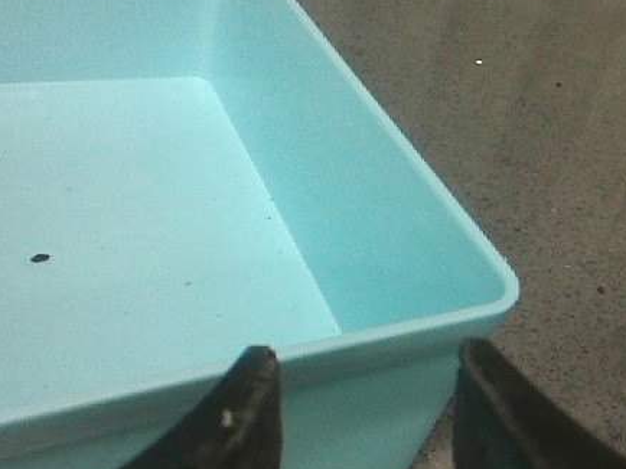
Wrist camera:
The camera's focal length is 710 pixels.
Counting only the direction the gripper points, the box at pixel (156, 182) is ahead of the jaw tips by 25.8 centimeters.
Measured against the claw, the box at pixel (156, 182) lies left.
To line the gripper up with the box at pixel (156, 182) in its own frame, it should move 10.6 centimeters to the left and 3.7 centimeters down.
